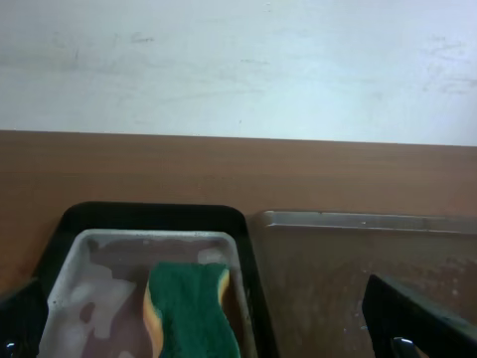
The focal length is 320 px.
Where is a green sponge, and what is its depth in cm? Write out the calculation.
Location: (190, 331)
Edges: (143, 310), (222, 310)
Apparent span = 222 − 143 = 79 px
Actual span ≈ 6.1 cm
Depth = focal length × actual span ÷ apparent span = 320 × 6.1 ÷ 79 = 24.7 cm
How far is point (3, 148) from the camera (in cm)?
52.0
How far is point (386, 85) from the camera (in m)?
0.615
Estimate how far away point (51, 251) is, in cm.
29.8
